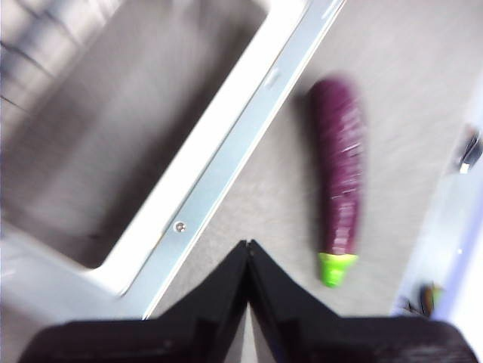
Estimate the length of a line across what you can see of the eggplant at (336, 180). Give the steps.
Physical size ≈ 3.4 cm
Edge pixels: (320, 182), (362, 179)
Size in pixels = √((362 − 320)² + (182 − 179)²) = 42 px
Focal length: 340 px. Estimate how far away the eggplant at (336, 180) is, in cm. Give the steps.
Distance = focal length × physical size ÷ size in pixels = 340 × 3.4 ÷ 42 = 27.5 cm
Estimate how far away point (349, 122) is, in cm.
27.7
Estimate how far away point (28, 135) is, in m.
0.255
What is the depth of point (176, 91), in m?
0.286
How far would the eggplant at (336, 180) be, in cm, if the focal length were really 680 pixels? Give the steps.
Distance = focal length × physical size ÷ size in pixels = 680 × 3.4 ÷ 42 = 55.0 cm
